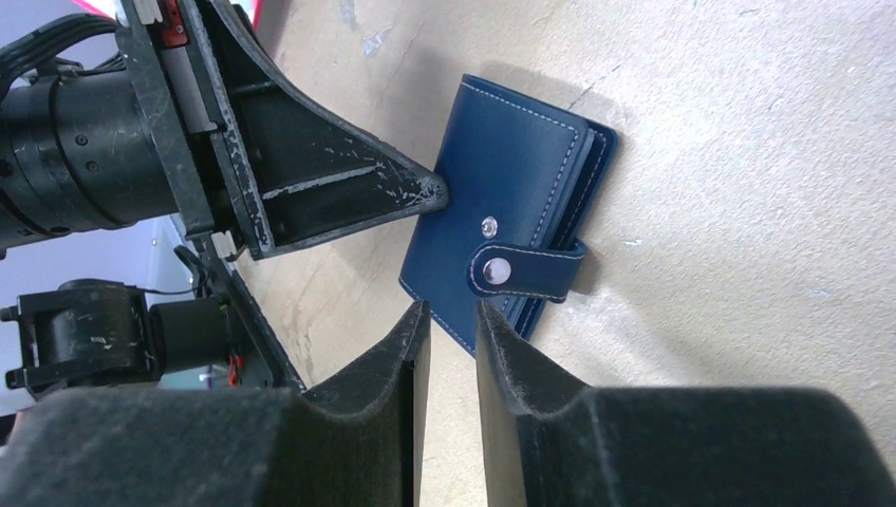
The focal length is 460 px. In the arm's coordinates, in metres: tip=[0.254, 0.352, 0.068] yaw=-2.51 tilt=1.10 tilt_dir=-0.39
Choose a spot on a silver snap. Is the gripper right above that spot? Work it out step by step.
Silver snap: at (496, 271)
Spot straight below the gripper: (548, 295)
Gap right in the picture ≈ 0.006 m (measured parallel to the ground, though from here the point appears left of the landing spot)
Gap up in the picture ≈ 0.012 m
Picture right, in the arm's axes = (cos(yaw), sin(yaw)) = (cos(-2.51), sin(-2.51)) = (-0.807, -0.590)
Picture up, in the arm's axes = (-sin(yaw), cos(yaw)) = (0.590, -0.807)
Move = gap right × picture right + gap up × picture up = 0.006 × (-0.807, -0.590) + 0.012 × (0.590, -0.807) = (0.002, -0.013) m
New position = tip + move = (0.254, 0.352) + (0.002, -0.013) = (0.256, 0.339) m
Length of the move = √(0.002² + (-0.013)²) = 0.013 m
Lined up (within 0.02 m)? 0.013 < 0.02, so yes
